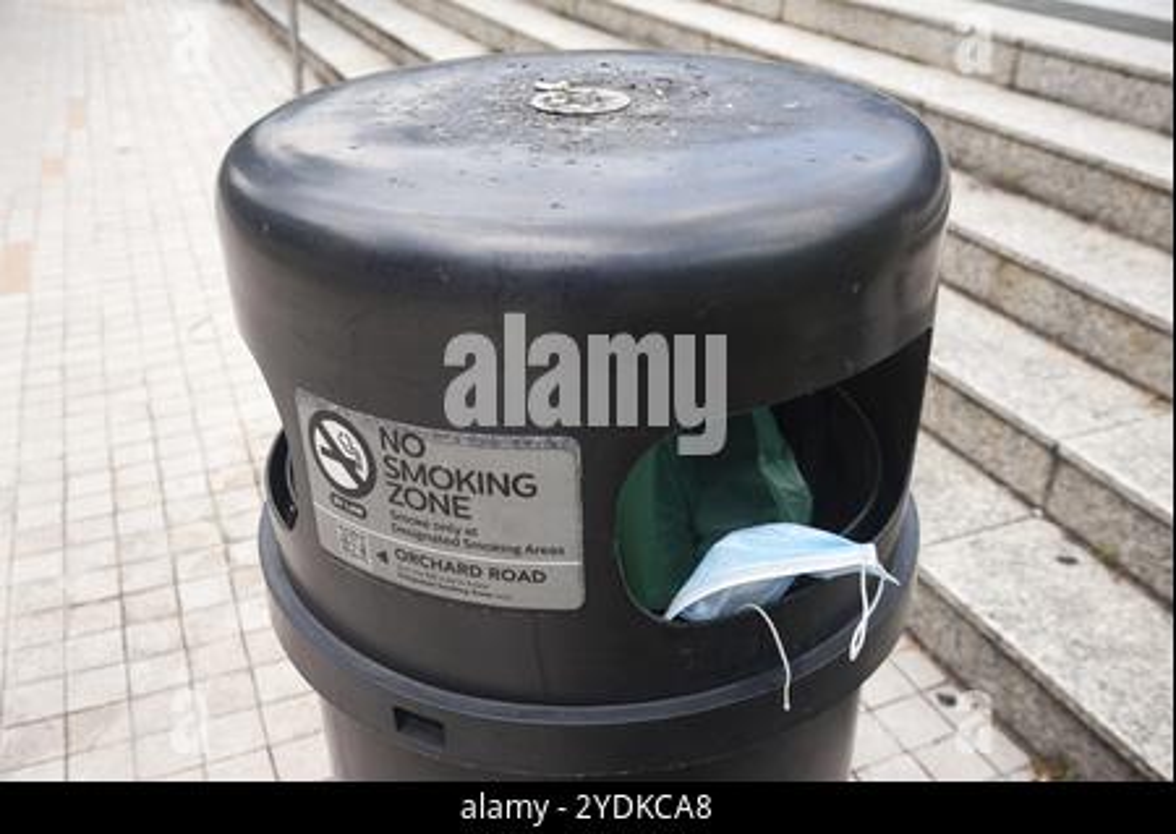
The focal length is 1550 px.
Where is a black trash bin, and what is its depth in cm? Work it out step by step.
Position in the image: (523, 508)
Endpoints: (476, 775), (659, 53)
Span in pixels = √((659 − 476)² + (775 − 53)²) = 745 px
Physical span ≈ 50.8 cm
Depth = focal length × physical span ÷ span in pixels = 1550 × 50.8 ÷ 745 = 105.7 cm
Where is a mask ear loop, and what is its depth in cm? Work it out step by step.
Position in the image: (777, 649)
Endpoints: (751, 602), (790, 707)
Span in pixels = √((790 − 751)² + (707 − 602)²) = 112 px
Physical span ≈ 7.9 cm
Depth = focal length × physical span ÷ span in pixels = 1550 × 7.9 ÷ 112 = 109.3 cm
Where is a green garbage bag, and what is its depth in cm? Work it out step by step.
Position in the image: (704, 503)
Endpoints: (620, 560), (787, 445)
Span in pixels = √((787 − 620)² + (560 − 445)²) = 203 px
Physical span ≈ 15.9 cm
Depth = focal length × physical span ÷ span in pixels = 1550 × 15.9 ÷ 203 = 121.4 cm
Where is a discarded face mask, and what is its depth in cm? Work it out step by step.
Position in the image: (774, 576)
Endpoints: (678, 592), (884, 568)
Span in pixels = √((884 − 678)² + (592 − 568)²) = 207 px
Physical span ≈ 14.6 cm
Depth = focal length × physical span ÷ span in pixels = 1550 × 14.6 ÷ 207 = 109.3 cm
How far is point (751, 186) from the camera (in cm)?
100.7
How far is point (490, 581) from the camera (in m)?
1.05
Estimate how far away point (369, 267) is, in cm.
97.7
